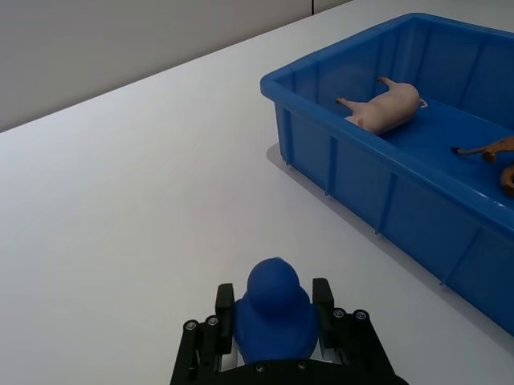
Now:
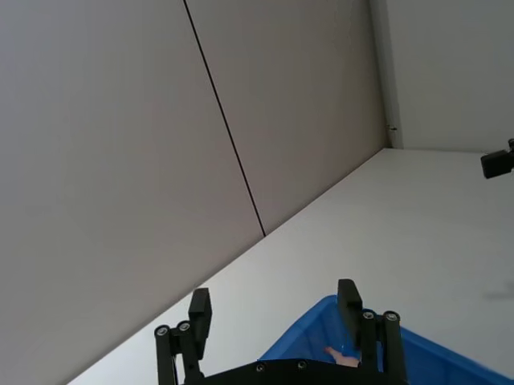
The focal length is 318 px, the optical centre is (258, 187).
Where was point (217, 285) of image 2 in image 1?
[257, 42]
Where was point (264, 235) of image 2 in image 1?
[312, 13]
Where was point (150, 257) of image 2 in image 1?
out of view
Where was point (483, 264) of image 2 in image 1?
out of view
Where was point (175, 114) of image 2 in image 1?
out of view
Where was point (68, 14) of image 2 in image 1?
out of view
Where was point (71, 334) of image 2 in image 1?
[100, 41]
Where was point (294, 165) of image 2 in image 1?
out of view
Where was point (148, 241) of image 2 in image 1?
out of view
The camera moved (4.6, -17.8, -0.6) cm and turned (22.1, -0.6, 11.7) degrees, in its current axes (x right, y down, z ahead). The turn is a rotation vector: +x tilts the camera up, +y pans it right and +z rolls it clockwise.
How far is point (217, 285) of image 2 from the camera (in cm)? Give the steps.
In image 1: (257, 42)
Lens distortion: small
Corrected for the turn = (257, 42) rotated by (-22.1, 0.6, -11.7) degrees = (245, 175)
Parallax in y = 175 - 285 = -110 px
Pixels from centre = 175 - 187 = -12 px
Depth = (focal length · move down - pixels from centre · move ahead) / parallax = (318 · (-17.8) - (-12) · (-0.6)) / (-110) = (-5660.4 - 7.2) / (-110) = -5667.6 / (-110) = 51.5 cm
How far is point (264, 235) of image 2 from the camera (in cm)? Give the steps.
In image 1: (312, 13)
Lens distortion: small
Corrected for the turn = (312, 13) rotated by (-22.1, 0.6, -11.7) degrees = (288, 143)
Parallax in y = 143 - 235 = -92 px
Pixels from centre = 143 - 187 = -44 px
Depth = (focal length · move down - pixels from centre · move ahead) / parallax = (318 · (-17.8) - (-44) · (-0.6)) / (-92) = (-5660.4 - 26.4) / (-92) = -5686.8 / (-92) = 61.8 cm
